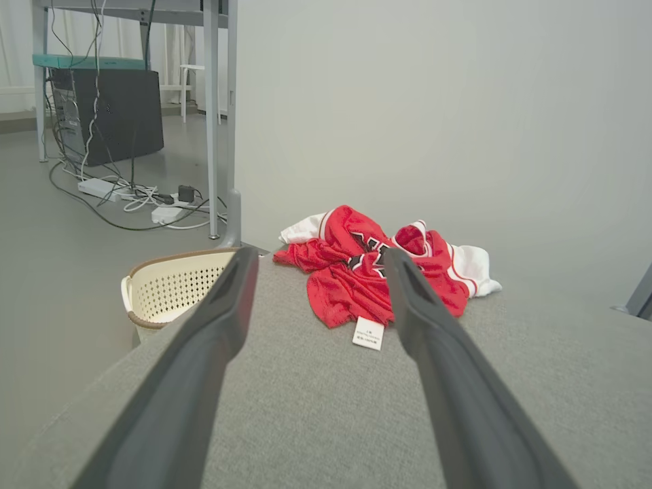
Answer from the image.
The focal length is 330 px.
Prompt: Quick sanity check: the power strip at <166, 214> more than 90 cm out from the camera? Return a boolean.
Response: true

Prompt: Is the gap between the camera and the point at <478, 82> smaller than 100 cm? Return a boolean.
Response: true

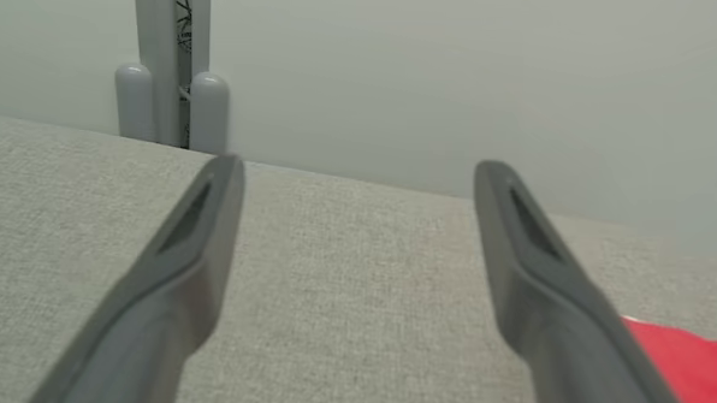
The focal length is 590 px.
Prompt: Quick sanity check: the point at <615, 242> more than 26 cm out from the camera? Return a boolean.
Response: true

Prompt: Is the gap between the camera and the point at <584, 147> smaller than 40 cm? Return a boolean.
Response: false

